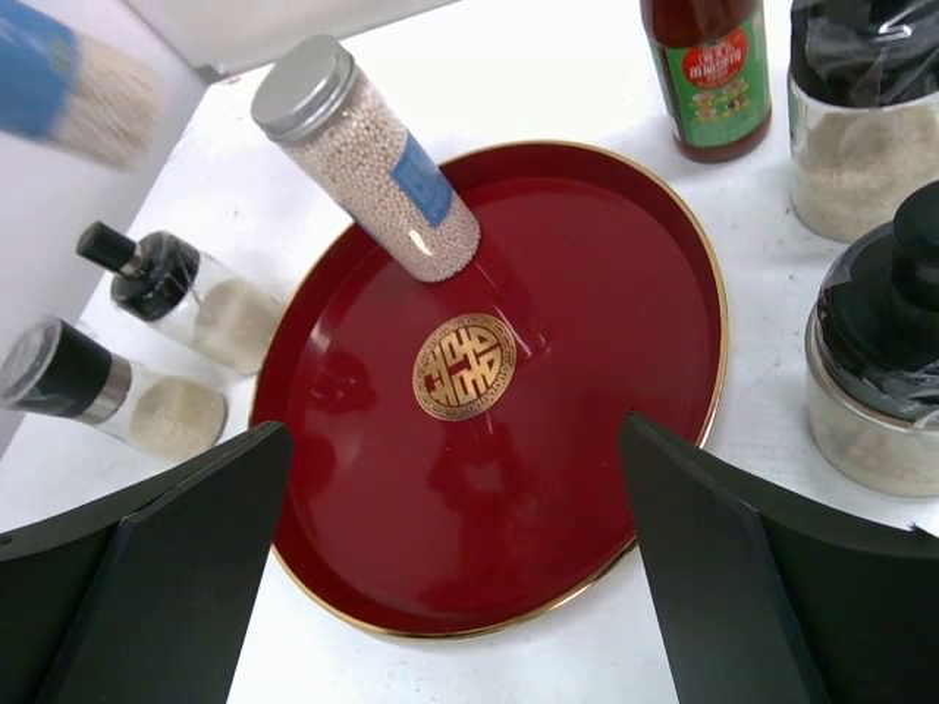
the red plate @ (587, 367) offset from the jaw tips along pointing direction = 4.4 inches
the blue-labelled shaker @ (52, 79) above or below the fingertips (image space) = Above
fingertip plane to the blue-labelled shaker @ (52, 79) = 7.5 inches
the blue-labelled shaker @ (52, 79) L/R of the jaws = Left
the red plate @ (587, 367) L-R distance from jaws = 2.6 inches to the right
